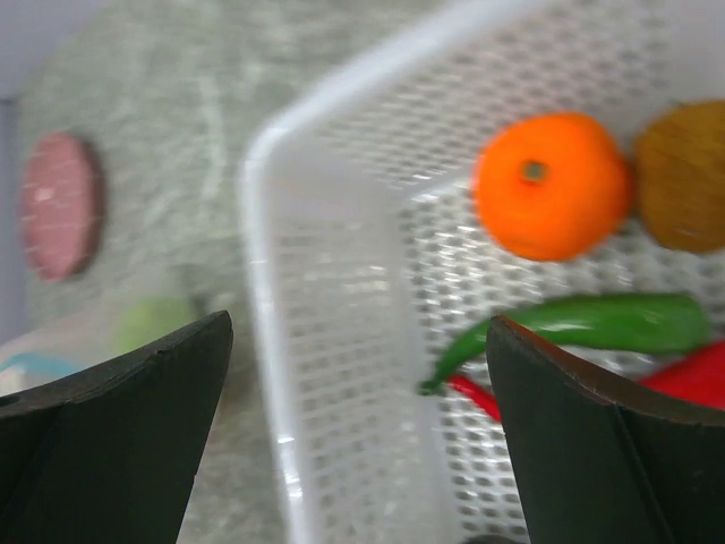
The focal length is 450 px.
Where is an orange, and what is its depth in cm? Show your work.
Pixel: (552, 187)
Edges: (484, 225), (616, 149)
Apparent size = sqrt((616 - 484)^2 + (225 - 149)^2) = 152 px
True size ≈ 7.0 cm
Depth = focal length * true size / apparent size = 450 * 7.0 / 152 = 20.7 cm
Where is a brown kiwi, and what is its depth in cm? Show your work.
Pixel: (681, 150)
Edges: (680, 107), (680, 248)
Apparent size = 248 - 107 = 141 px
True size ≈ 6.0 cm
Depth = focal length * true size / apparent size = 450 * 6.0 / 141 = 19.1 cm
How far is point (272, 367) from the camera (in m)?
0.24
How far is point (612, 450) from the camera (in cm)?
7.0
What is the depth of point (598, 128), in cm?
20.9
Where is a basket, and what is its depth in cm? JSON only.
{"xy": [374, 261], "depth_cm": 30.2}
